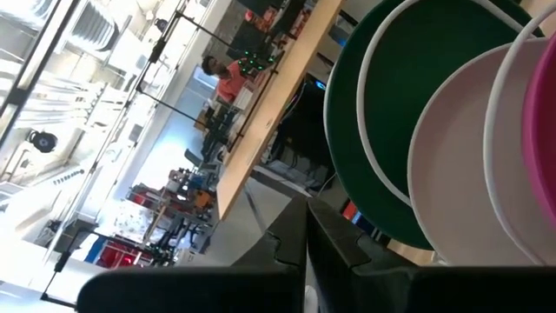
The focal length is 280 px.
> Lateral offset, tool tip to the large dark green plate @ (445,30) (meters)?
0.129 meters right.
> Lateral offset, tool tip to the white plate @ (464,231) (meters)?
0.132 meters right.
> How far should the end effector advance along its axis to be level with the white plate @ (464,231) (meters)?
That'd be 0.088 meters.
> Along the approach direction, how far is the large dark green plate @ (445,30) past the fingertips (meters)?
Close to 0.163 meters.
> In the wrist camera's image, what's the vertical gap between the large dark green plate @ (445,30) and the gripper's pointing direction (meters)?
Roughly 0.077 meters up.
> Looking through the wrist camera, do I go up or down to face the white plate @ (464,231) head-on?
Nudge it down.
